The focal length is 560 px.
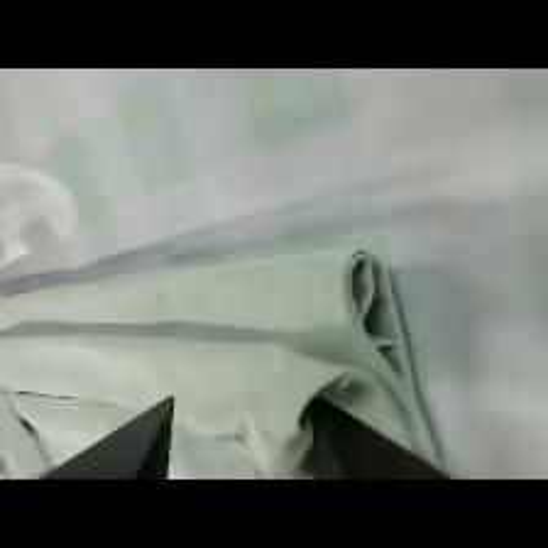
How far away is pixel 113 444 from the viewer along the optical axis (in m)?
0.150

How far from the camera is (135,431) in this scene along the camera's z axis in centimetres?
16.0

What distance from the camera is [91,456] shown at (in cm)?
14.2

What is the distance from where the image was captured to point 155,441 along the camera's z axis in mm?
161

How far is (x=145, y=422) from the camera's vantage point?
0.168 meters

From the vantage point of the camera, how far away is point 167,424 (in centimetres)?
17.6

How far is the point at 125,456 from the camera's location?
0.468 ft

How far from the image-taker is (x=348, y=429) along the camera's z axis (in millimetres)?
164
